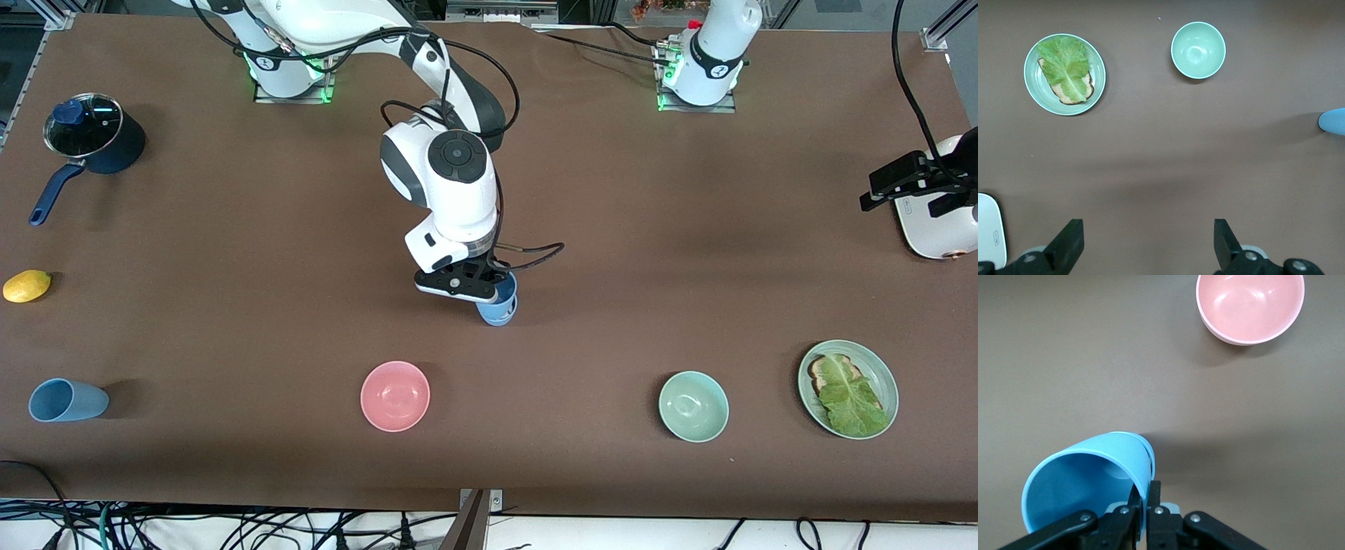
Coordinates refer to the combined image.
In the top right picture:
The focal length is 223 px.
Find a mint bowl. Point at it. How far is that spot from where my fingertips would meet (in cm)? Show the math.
Where the fingertips would meet: pixel (1149, 223), depth ≈ 16.4 cm
Mint bowl: pixel (1198, 49), depth ≈ 57.3 cm
Forward = object depth - fingertip depth = 57.3 - 16.4 = 40.9 cm
Right of the fingertips ≈ 10.3 cm
Down from the fingertips ≈ -29.6 cm
Straight-line distance = √(forward² + right² + down²) = √(40.9² + 10.3² + (-29.6)²) = 51.5 cm
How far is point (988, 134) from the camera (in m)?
0.578
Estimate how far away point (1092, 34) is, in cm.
56.6
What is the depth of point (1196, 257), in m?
0.659
